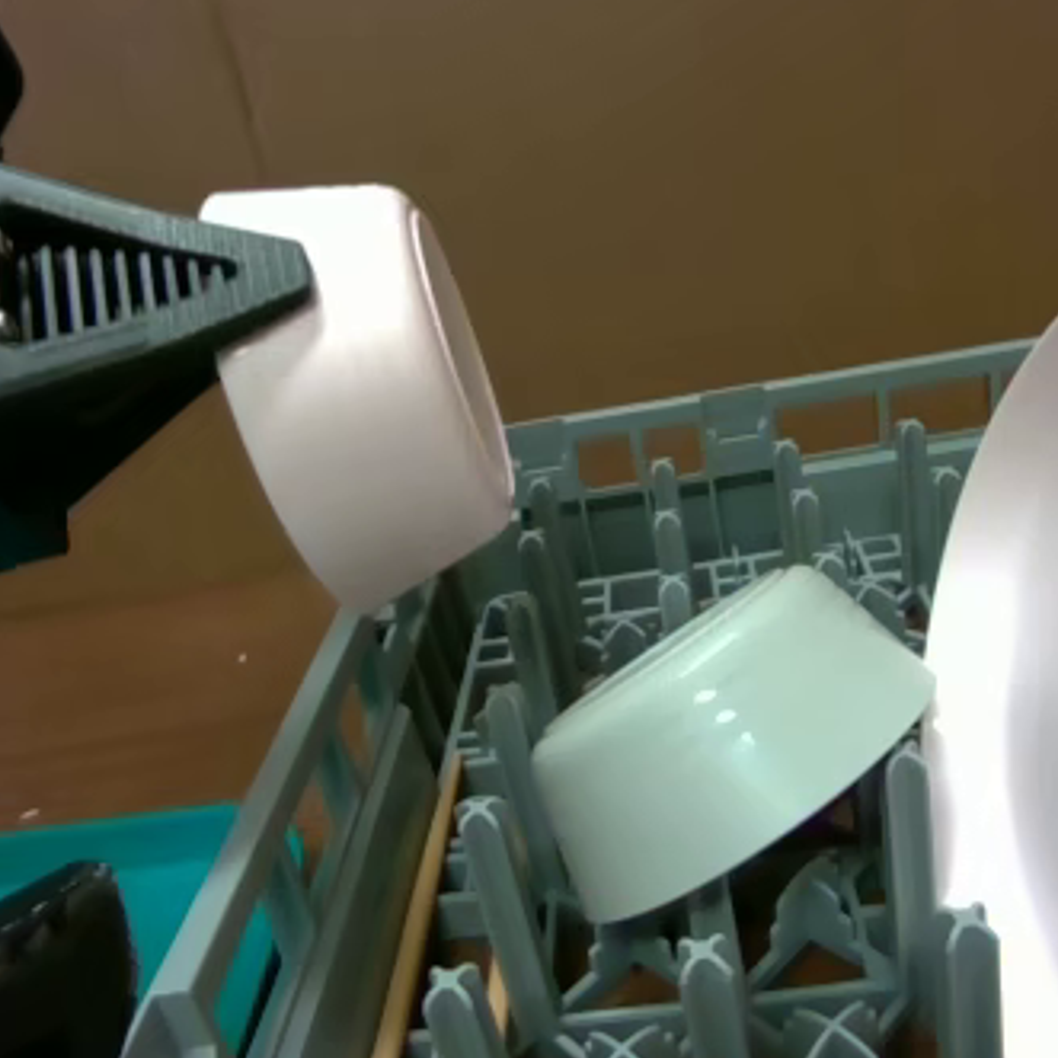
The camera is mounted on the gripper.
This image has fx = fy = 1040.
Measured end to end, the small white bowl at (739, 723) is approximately 9.9 centimeters.
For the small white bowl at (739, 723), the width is 5.4 centimeters.
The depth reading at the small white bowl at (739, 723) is 23.9 centimeters.
